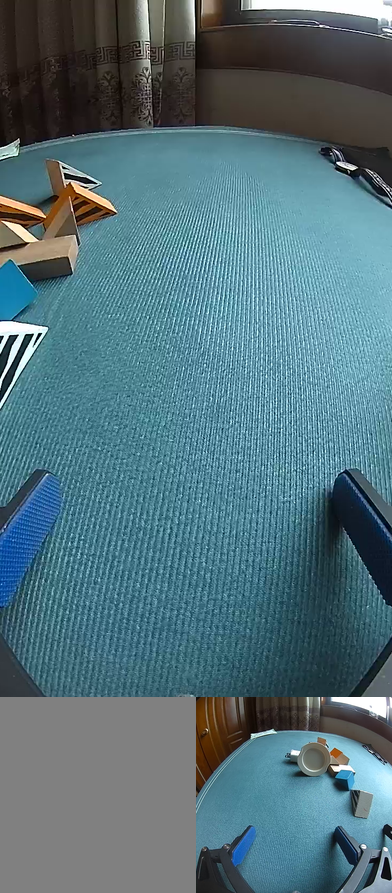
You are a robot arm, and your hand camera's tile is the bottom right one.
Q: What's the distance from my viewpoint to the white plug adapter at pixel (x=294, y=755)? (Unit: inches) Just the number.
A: 7.6
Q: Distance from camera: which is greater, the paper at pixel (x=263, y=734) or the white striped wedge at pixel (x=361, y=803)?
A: paper
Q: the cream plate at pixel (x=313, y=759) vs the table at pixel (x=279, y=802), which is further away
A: cream plate
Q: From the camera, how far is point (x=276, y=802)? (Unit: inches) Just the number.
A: 5.5
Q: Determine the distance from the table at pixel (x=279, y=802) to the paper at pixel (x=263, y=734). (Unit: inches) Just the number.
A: 18.4
